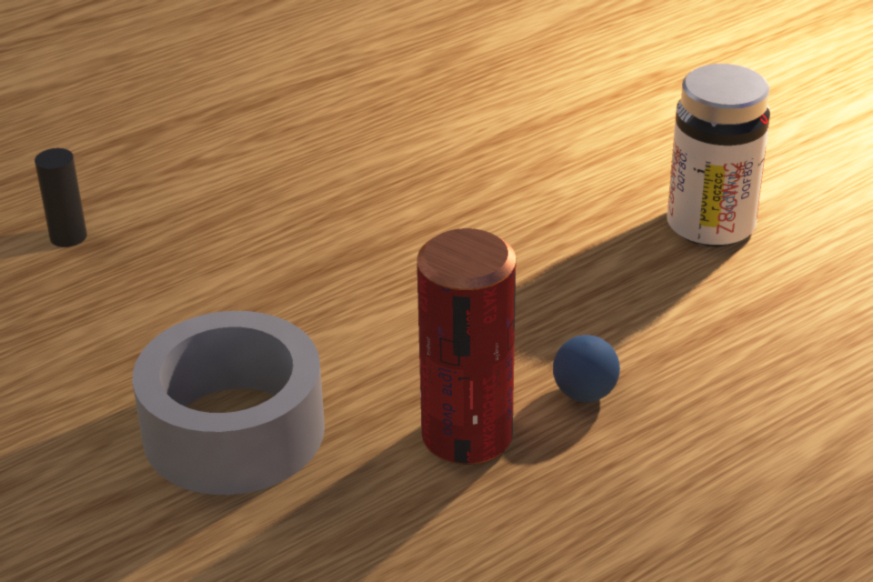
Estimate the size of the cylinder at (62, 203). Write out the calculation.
True span ~ 6.8 cm
Endpoints: (52, 148), (70, 245)
Apparent span = sqrt((70 - 52)**2 + (245 - 148)**2) = 99 px
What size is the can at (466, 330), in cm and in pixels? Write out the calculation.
True span ~ 13.9 cm
Endpoints: (466, 228), (466, 464)
Apparent span = 464 - 228 = 236 px
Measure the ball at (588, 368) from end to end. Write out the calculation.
True span ~ 3.9 cm
Endpoints: (553, 368), (619, 368)
Apparent span = 619 - 553 = 66 px
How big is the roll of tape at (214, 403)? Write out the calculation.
True span ~ 10.2 cm
Endpoints: (138, 411), (321, 394)
Apparent span = sqrt((321 - 138)**2 + (411 - 394)**2) = 184 px
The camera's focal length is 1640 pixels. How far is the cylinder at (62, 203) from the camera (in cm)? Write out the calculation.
Distance = focal length * true span / apparent span = 1640 * 6.8 / 99 = 112.6 cm
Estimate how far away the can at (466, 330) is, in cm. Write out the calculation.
Distance = focal length * true span / apparent span = 1640 * 13.9 / 236 = 96.6 cm
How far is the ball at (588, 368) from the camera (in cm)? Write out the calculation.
Distance = focal length * true span / apparent span = 1640 * 3.9 / 66 = 96.9 cm
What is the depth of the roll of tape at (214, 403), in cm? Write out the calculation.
Distance = focal length * true span / apparent span = 1640 * 10.2 / 184 = 90.9 cm
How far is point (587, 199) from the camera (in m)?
1.151
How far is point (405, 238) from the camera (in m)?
1.117
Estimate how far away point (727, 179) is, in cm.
106.4
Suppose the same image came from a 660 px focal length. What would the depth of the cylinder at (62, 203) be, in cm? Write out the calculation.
Distance = focal length * true span / apparent span = 660 * 6.8 / 99 = 45.3 cm
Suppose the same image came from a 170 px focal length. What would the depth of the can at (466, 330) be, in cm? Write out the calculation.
Distance = focal length * true span / apparent span = 170 * 13.9 / 236 = 10.0 cm
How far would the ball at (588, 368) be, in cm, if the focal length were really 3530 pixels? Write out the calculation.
Distance = focal length * true span / apparent span = 3530 * 3.9 / 66 = 208.6 cm
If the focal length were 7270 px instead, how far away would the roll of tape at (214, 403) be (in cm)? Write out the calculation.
Distance = focal length * true span / apparent span = 7270 * 10.2 / 184 = 403.0 cm
